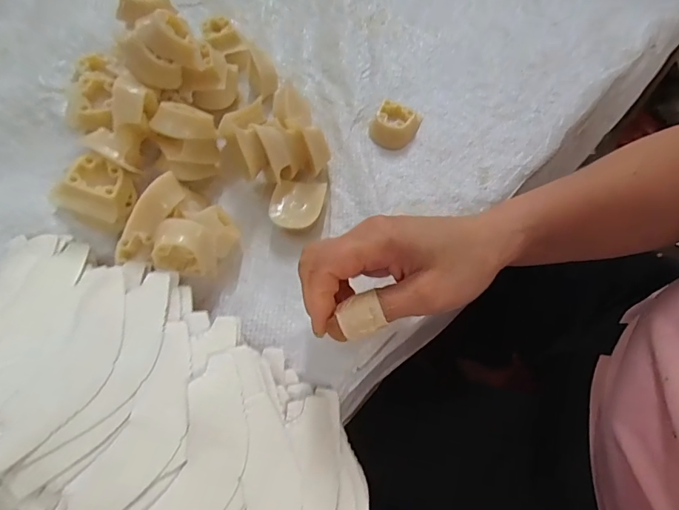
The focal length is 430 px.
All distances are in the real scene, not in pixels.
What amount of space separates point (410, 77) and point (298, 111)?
11.7 cm

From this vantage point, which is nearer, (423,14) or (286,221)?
(286,221)

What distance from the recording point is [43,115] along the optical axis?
40.8 centimetres

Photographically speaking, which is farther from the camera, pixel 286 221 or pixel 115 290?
pixel 286 221

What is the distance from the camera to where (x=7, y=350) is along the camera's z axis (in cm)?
27.6

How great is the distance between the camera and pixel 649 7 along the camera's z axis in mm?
432

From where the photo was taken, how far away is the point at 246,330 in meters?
0.305

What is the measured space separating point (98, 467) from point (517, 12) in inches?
20.52

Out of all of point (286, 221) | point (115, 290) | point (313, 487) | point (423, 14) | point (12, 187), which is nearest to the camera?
point (313, 487)

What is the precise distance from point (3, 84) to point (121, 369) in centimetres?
30.0

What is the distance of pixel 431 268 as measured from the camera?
21.7 centimetres

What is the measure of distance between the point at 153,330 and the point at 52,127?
9.67 inches

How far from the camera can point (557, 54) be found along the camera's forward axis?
0.405 metres

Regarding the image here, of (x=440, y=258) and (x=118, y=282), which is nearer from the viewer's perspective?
(x=440, y=258)

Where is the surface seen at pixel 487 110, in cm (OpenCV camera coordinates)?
(13.6, -13.0, 37.9)

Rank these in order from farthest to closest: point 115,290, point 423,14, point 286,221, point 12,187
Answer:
1. point 423,14
2. point 12,187
3. point 286,221
4. point 115,290

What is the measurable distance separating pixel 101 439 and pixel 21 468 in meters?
0.038

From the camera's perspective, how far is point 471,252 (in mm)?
222

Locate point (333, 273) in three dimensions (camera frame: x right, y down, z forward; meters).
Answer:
(-0.002, 0.010, 0.220)

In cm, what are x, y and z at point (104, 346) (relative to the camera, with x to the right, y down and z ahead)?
(-13.5, 5.4, 27.0)

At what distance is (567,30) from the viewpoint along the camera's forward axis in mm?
420

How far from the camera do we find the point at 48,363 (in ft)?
0.880

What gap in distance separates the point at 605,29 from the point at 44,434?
56.5 centimetres
